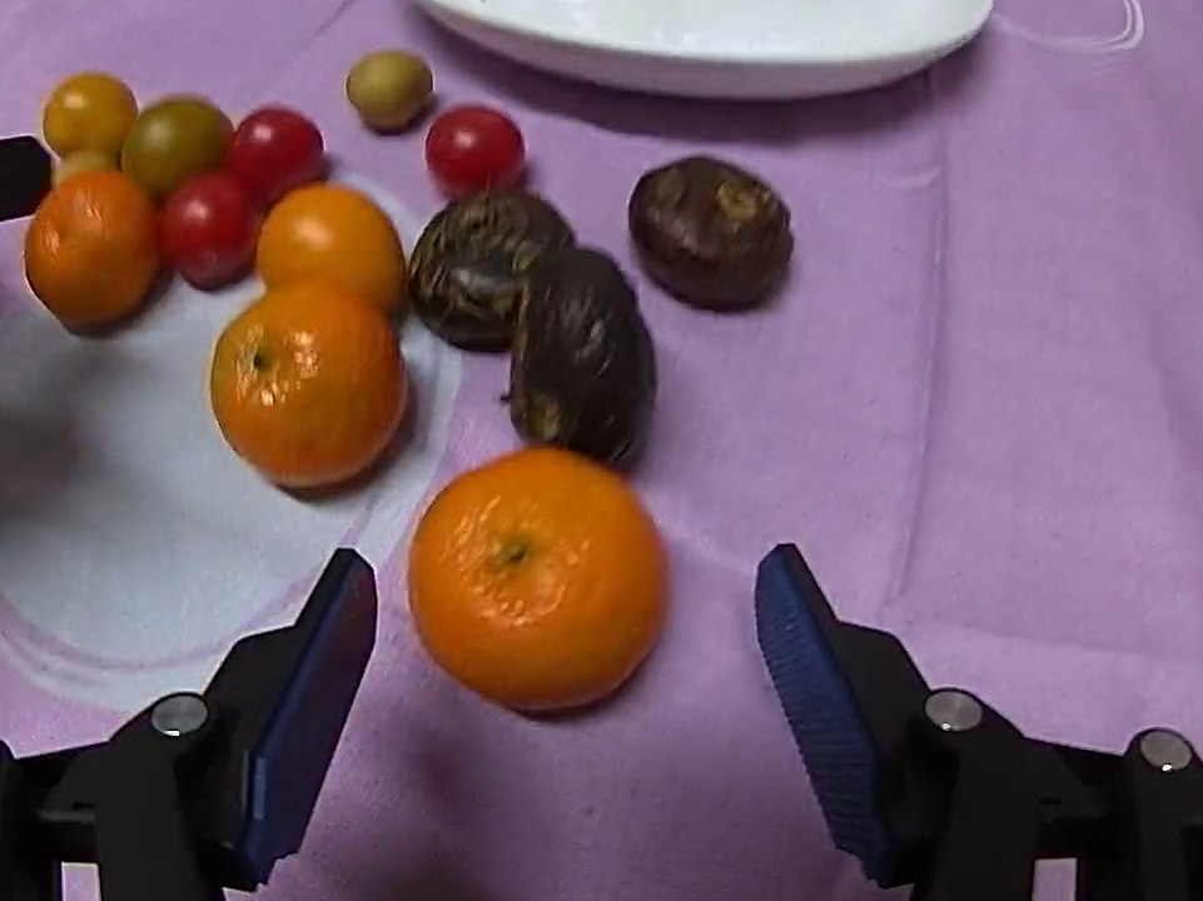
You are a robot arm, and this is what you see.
| the orange @ (535, 563) real width (cm) | 4 |
| camera-to-orange @ (535, 563) distance (cm) | 12 |
| 3D distance between the purple cloth @ (1105, 399) and the orange @ (535, 563) (cm) | 15 |
